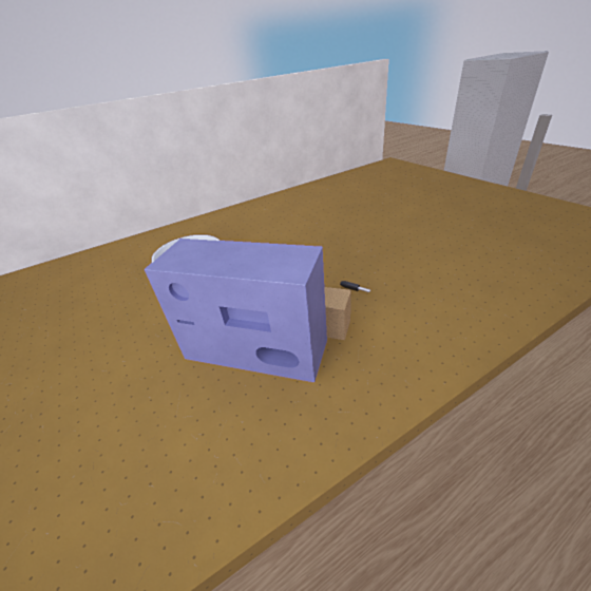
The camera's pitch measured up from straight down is 53°.
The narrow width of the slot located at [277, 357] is 27 mm.
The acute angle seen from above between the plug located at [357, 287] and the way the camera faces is 52°.
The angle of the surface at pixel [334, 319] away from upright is 0°.
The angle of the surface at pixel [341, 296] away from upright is 89°.
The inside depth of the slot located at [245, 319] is 11 mm.
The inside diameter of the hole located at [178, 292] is 23 mm.
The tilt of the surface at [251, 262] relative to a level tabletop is 0°.
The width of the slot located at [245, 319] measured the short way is 26 mm.
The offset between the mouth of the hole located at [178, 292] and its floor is 6 mm.
